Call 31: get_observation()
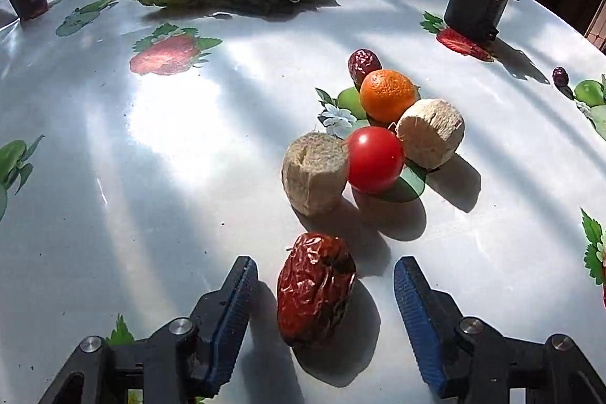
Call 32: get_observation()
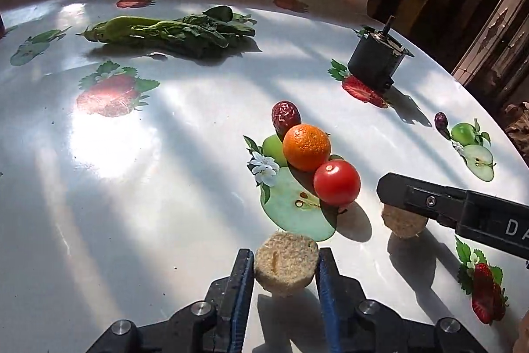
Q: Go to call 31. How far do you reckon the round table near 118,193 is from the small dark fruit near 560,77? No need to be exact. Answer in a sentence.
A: The distance from the round table near 118,193 to the small dark fruit near 560,77 is 379 millimeters.
